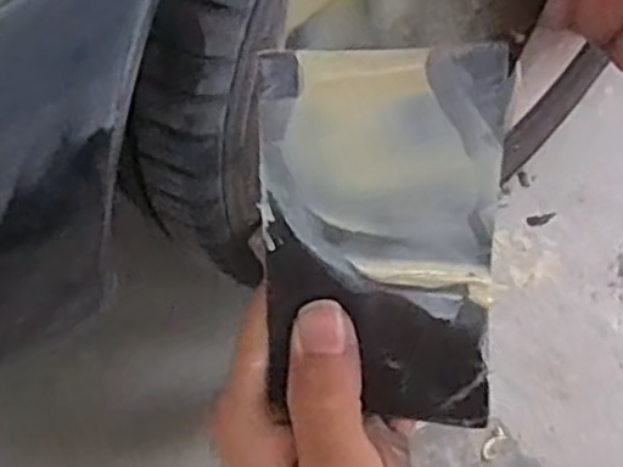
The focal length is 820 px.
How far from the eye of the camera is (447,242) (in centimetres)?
25.7

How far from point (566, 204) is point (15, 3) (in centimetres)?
72.7

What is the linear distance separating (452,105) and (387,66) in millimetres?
25

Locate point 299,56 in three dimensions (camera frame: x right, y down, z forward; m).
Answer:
(-0.003, -0.050, 0.232)

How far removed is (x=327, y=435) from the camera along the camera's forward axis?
0.806ft

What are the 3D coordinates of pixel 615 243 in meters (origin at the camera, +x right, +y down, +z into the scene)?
(0.335, 0.011, 0.895)

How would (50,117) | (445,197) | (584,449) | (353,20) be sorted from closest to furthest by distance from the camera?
(353,20) → (445,197) → (50,117) → (584,449)

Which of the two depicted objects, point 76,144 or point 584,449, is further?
point 584,449

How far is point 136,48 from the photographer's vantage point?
356mm

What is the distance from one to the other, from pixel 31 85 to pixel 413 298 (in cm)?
18.1

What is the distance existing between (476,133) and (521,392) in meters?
0.623

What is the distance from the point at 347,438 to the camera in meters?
0.248

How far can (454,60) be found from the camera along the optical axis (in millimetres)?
241

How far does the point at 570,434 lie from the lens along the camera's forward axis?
0.808 m

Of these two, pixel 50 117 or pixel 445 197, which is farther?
pixel 50 117

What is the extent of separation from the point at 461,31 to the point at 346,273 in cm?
8.0

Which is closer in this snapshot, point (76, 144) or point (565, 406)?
point (76, 144)

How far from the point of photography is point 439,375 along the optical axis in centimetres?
27.0

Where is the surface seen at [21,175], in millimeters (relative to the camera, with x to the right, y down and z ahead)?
(-127, -25, 360)

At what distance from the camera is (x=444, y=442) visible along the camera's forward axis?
32.30 inches

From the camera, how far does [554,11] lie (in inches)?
9.21

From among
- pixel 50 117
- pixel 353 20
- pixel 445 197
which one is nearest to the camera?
pixel 353 20

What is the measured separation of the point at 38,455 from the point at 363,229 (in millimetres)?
675
